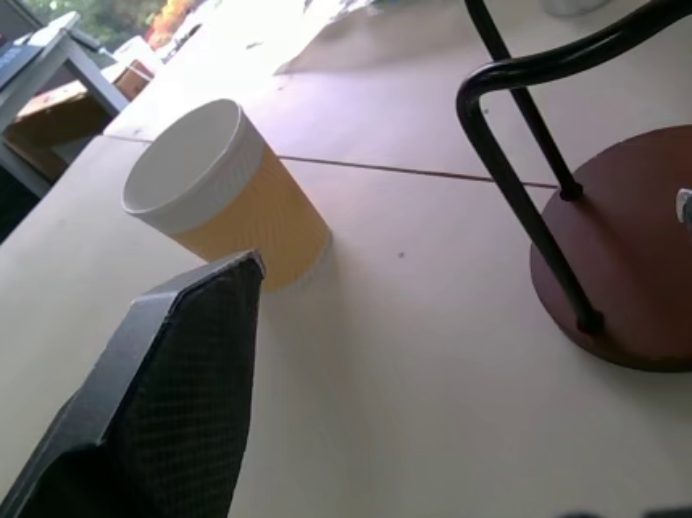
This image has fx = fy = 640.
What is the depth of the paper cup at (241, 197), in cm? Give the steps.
Real size ≈ 6.1 cm
Opposite edges: (180, 243), (283, 167)
Size in pixels = √((283 - 180)² + (243 - 167)²) = 128 px
Distance from the camera = focal length · real size / size in pixels = 640 · 6.1 / 128 = 30.5 cm
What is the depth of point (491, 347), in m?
0.229
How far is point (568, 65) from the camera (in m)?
0.133
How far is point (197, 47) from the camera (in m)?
0.714
